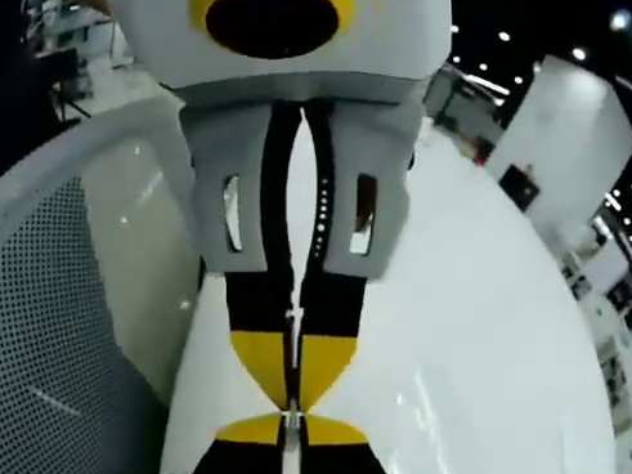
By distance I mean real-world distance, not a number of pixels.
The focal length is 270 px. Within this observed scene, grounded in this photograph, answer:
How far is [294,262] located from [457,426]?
0.835ft

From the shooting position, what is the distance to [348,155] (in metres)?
0.09

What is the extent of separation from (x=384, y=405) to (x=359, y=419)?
0.03 m

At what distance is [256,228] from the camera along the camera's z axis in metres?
0.10

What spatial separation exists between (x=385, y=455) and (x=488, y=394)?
171mm

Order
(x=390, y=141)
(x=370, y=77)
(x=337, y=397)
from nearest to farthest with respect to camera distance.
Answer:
(x=370, y=77), (x=390, y=141), (x=337, y=397)

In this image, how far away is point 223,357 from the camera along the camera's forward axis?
0.19m

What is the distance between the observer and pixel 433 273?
372mm

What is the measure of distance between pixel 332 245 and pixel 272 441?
0.07 metres

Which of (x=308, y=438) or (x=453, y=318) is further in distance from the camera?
(x=453, y=318)

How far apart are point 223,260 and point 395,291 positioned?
261 millimetres

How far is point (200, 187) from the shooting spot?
3.64 inches

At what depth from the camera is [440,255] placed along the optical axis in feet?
1.37

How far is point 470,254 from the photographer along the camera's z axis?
1.534ft

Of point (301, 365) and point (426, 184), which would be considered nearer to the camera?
point (301, 365)

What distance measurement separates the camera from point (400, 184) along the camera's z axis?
0.09m

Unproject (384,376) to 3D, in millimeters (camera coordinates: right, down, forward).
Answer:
(67, 127, 224)

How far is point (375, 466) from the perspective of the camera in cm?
5.6

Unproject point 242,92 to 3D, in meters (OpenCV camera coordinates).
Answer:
(-0.021, -0.045, 0.072)

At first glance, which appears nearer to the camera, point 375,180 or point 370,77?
point 370,77

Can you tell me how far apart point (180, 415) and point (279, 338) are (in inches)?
5.00

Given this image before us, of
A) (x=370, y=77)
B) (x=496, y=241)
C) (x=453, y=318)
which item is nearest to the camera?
(x=370, y=77)

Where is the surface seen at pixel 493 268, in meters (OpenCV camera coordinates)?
(0.364, 0.048, 0.469)
